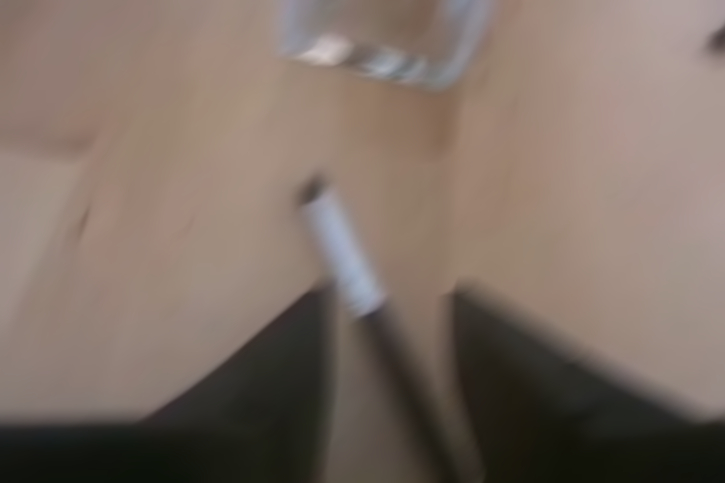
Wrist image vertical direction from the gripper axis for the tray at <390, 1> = Up.
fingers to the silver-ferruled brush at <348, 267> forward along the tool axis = 0.020 m.
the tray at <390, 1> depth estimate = 0.177 m.
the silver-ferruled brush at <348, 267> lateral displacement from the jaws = 0.009 m left.
